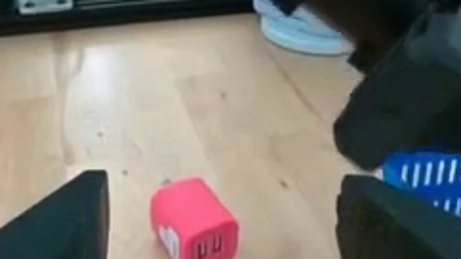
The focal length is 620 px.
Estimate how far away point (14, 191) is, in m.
0.387
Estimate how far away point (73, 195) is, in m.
0.092
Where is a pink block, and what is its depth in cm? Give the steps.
Location: (193, 225)
Endpoints: (165, 245), (223, 206)
Span in pixels = sqrt((223 - 165)^2 + (245 - 206)^2) = 70 px
Real span: about 3.7 cm
Depth = focal length * real span / span in pixels = 620 * 3.7 / 70 = 32.8 cm
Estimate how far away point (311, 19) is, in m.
0.534
